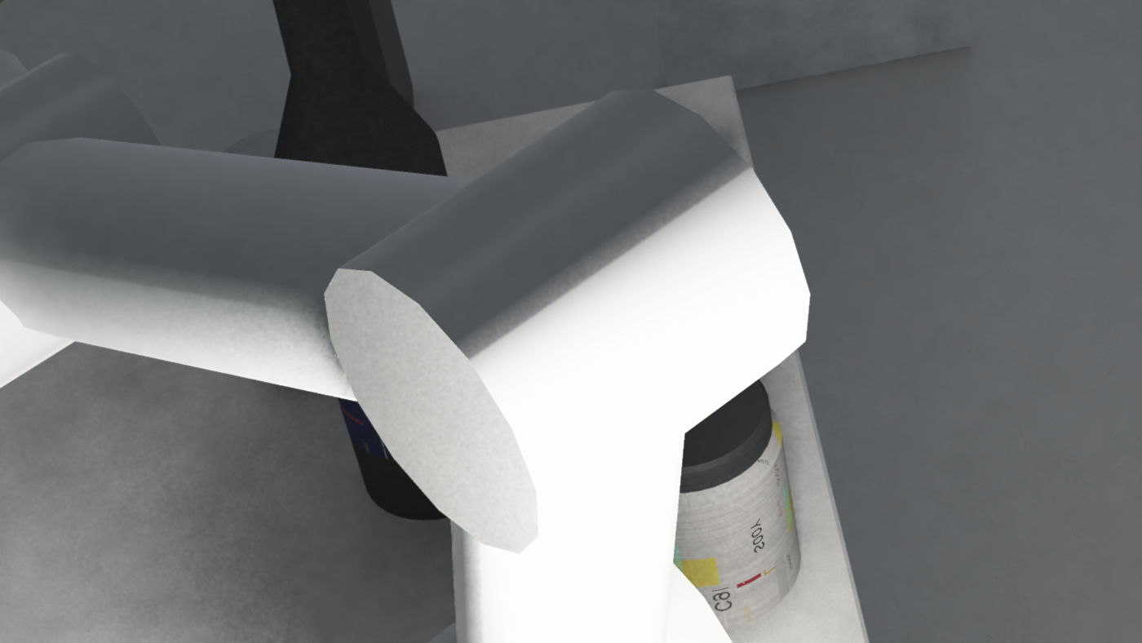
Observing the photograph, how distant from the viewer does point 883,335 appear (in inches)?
102.42

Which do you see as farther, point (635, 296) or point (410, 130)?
point (410, 130)

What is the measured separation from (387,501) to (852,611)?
23.4 centimetres

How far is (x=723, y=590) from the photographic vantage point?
1.056 meters

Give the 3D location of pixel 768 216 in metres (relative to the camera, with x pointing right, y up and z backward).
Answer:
(0.054, 0.028, -0.664)

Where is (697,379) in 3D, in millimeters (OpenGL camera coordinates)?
(34, -16, -661)

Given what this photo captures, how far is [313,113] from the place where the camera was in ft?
3.388

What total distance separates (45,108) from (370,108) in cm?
20.1

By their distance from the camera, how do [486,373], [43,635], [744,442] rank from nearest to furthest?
1. [486,373]
2. [744,442]
3. [43,635]

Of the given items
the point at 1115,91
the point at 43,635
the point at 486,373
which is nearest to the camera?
the point at 486,373

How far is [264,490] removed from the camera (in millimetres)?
1199

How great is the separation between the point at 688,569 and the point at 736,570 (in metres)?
0.021

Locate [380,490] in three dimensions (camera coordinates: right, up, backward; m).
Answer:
(-0.091, -0.080, -1.163)

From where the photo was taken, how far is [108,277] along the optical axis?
78.5 cm

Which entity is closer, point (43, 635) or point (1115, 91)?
point (43, 635)

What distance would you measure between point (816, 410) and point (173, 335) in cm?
180.3

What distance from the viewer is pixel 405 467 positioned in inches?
27.70

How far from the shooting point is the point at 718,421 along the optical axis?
103.2 centimetres

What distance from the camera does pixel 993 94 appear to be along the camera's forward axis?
288.9 cm

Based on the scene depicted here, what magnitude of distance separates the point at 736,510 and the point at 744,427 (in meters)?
0.035

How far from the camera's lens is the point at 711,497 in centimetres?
102.4

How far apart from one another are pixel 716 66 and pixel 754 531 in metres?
1.951

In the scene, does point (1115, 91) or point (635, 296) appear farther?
point (1115, 91)
